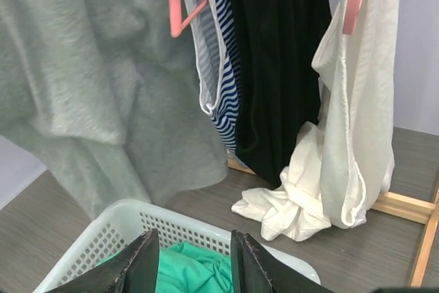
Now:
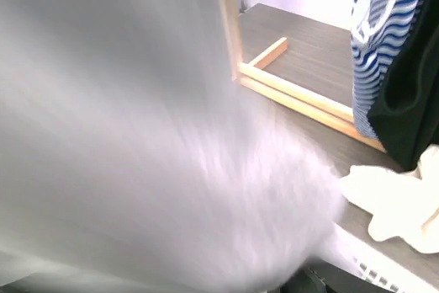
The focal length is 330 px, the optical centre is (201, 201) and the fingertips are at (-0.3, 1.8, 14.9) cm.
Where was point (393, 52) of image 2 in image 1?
[235, 114]
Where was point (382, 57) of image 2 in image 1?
[230, 117]
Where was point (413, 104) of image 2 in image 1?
[256, 143]
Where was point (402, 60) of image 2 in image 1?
[240, 118]
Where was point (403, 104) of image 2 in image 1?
[251, 144]
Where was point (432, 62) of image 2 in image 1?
[259, 117]
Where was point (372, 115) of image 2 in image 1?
[238, 154]
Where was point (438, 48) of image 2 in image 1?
[259, 109]
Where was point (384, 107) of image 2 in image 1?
[239, 147]
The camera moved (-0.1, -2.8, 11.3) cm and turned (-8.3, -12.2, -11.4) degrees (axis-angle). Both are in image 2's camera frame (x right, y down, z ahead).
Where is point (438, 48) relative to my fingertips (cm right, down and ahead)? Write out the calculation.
Same point in image 1: (259, 109)
Lens distortion: small
With the camera's turn undone = (259, 109) rotated by (8.3, 12.2, 11.4) degrees = (365, 69)
Shift in x = 365 - 438 = -73 px
Pixels from centre = 365 - 201 = 164 px
Depth = (focal length × move right - pixels from centre × move ahead) / shift = (330 × (-0.1) - 164 × 11.3) / (-73) = (-33 - 1853.2) / (-73) = -1886.2 / (-73) = 25.8 cm
Right of the camera ≈ 18.8 cm
Down from the camera ≈ -12.1 cm
Offset = (right, down, depth) - fingertips = (18.8, -12.1, 25.8) - (-0.3, 1.8, 14.9) = (19.1, -13.9, 10.9) cm
Between the fingers? no
